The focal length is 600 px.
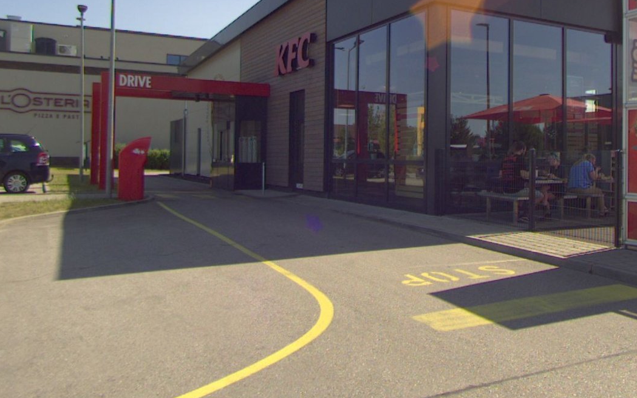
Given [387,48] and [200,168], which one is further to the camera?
[200,168]

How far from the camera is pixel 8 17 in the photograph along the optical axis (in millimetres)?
41411

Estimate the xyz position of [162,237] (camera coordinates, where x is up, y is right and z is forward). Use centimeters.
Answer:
(-52, -226, 907)

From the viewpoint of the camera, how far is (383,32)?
13266 millimetres

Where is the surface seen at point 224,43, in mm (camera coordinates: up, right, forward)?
(6264, -3883, 24915)

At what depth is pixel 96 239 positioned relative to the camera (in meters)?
8.97

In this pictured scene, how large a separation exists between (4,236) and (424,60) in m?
7.83

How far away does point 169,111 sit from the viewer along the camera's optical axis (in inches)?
1682

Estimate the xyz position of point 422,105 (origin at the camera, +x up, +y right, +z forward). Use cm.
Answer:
(182, 211, 1183)

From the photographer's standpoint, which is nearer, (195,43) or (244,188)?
(244,188)

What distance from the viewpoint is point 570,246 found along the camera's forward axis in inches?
305

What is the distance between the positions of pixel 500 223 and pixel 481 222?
319 mm

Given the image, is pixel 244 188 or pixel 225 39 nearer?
pixel 244 188

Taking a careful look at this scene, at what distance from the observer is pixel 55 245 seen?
8613 millimetres

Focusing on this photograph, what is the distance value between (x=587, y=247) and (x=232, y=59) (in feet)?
62.1

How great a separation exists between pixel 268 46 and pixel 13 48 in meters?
25.9

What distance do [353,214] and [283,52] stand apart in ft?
28.2

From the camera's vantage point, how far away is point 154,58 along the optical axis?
4191cm

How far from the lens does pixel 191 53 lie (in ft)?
152

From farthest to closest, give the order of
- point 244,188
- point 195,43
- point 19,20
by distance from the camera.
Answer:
point 195,43 → point 19,20 → point 244,188

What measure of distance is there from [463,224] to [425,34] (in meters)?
4.12

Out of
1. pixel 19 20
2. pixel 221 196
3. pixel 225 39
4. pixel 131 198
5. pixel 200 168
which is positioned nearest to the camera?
pixel 131 198

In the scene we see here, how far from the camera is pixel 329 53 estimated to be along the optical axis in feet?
52.7
